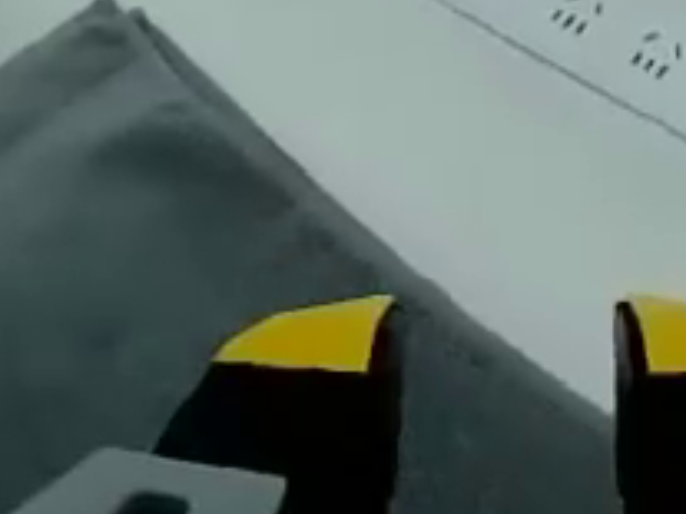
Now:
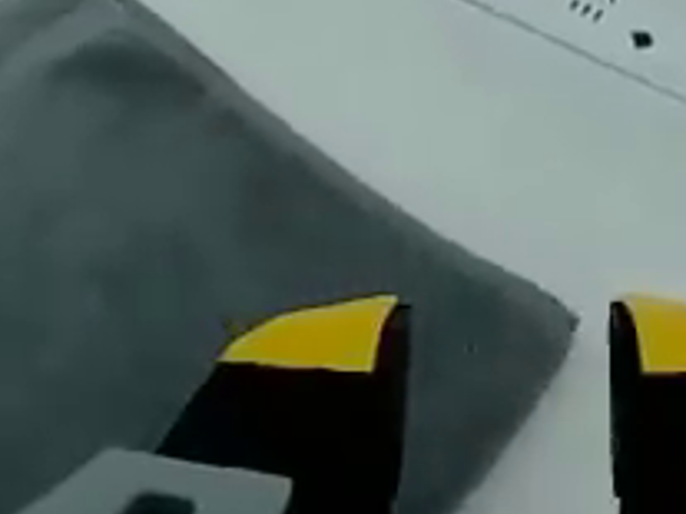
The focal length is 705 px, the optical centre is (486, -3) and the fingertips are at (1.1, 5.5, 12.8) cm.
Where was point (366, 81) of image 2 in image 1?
[470, 186]
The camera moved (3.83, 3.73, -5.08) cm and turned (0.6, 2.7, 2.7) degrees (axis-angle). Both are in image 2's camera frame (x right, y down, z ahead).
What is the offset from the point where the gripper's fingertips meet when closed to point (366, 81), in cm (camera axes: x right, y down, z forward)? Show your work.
Same point in image 1: (470, 186)
Lens distortion: small
Corrected for the turn = (470, 186) rotated by (-0.6, -2.7, -2.7) degrees = (446, 196)
Disparity in y = 196 - 81 = 115 px
Pixels from centre = 196 - (-3) = 199 px
Depth = (focal length * move down - pixels from centre * move ahead) / disparity = (705 * 3.73 - 199 * (-5.08)) / 115 = (2629.65 - (-1010.92)) / 115 = 3640.57 / 115 = 31.7 cm
Right of the camera = (x - centre x) * depth / focal length = (366 - 486) * 31.7 / 705 = -5.4 cm
Down from the camera = (y - centre y) * depth / focal length = (81 - (-3)) * 31.7 / 705 = 3.8 cm
From the fingertips = (right, down, depth) - fingertips = (-5.4, 3.8, 31.7) - (1.1, 5.5, 12.8) = (-6.5, -1.7, 18.9) cm
Would closing now pinch that exact spot? no
